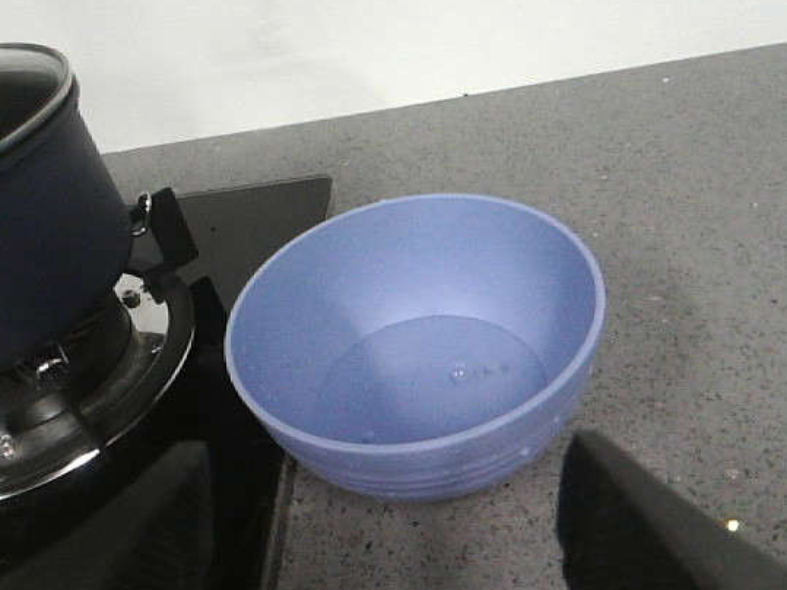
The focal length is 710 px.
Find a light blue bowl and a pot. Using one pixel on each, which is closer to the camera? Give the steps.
Light blue bowl: pixel (412, 343), depth: about 35.0 cm
Pot: pixel (24, 216), depth: about 28.0 cm
Depths: 28.0 < 35.0
Closer to the camera: pot
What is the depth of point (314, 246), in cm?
33.3
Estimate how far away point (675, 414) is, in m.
0.303
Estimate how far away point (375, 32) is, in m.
0.555
